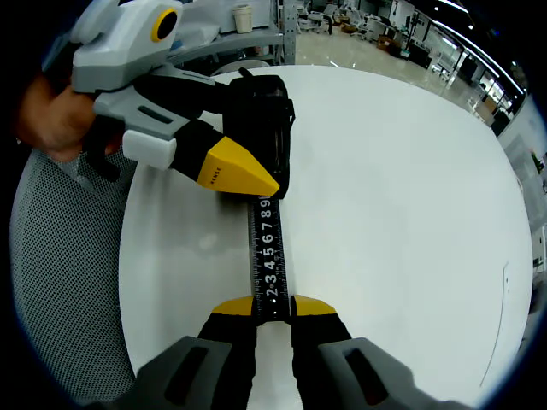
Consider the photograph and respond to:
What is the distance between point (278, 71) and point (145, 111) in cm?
27.3

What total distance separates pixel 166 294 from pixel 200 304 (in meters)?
0.037

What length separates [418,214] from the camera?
0.149 meters

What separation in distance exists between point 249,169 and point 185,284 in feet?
0.371

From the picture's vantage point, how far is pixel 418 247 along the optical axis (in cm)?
13.7

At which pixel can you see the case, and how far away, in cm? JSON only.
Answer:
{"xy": [263, 111], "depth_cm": 9.9}

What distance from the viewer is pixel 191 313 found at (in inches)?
4.88

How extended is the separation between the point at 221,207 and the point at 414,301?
0.206 meters

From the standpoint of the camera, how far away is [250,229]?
0.463ft

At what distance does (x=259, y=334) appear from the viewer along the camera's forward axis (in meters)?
0.118

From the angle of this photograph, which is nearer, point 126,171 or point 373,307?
point 373,307

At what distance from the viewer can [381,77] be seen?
258mm

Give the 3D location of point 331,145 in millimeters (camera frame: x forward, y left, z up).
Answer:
(180, -60, 71)

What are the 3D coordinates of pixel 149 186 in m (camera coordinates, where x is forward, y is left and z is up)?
(0.171, 0.146, 0.029)

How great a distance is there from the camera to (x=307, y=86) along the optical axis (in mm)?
227

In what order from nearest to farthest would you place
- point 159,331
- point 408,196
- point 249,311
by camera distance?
1. point 249,311
2. point 159,331
3. point 408,196

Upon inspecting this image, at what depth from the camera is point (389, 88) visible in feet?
0.786

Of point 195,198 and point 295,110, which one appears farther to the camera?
point 295,110
